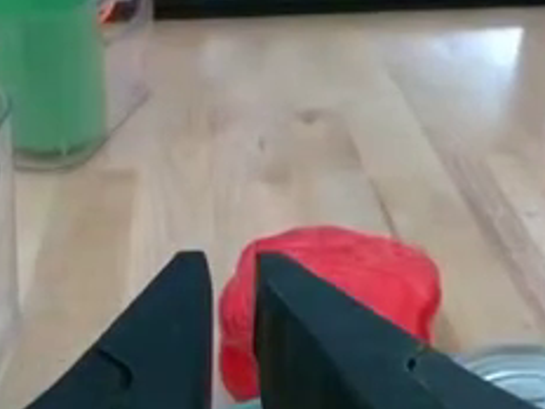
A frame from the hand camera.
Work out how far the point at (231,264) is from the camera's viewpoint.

15.7 inches

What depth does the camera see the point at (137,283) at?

15.1 inches

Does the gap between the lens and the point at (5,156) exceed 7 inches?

yes

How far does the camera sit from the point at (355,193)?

18.1 inches

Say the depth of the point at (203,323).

3.3 inches

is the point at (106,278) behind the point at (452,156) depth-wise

no

